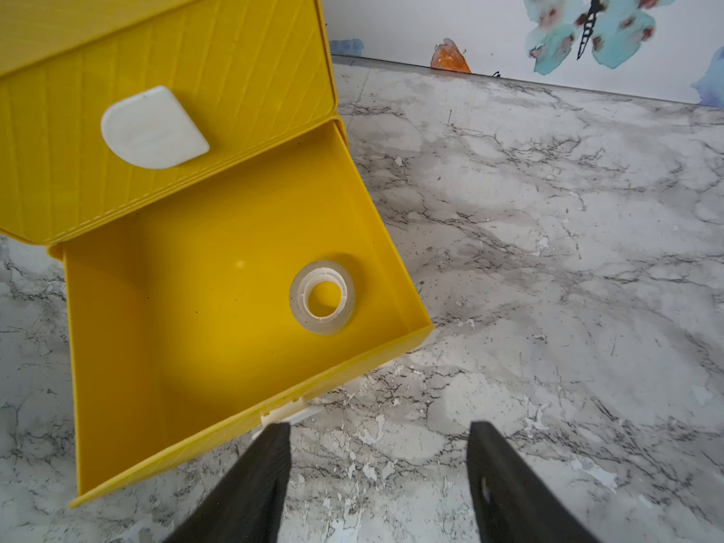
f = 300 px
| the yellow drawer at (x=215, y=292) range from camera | 9.2 inches |
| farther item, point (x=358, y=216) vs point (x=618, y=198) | Point (x=618, y=198) |
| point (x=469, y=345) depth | 10.8 inches |
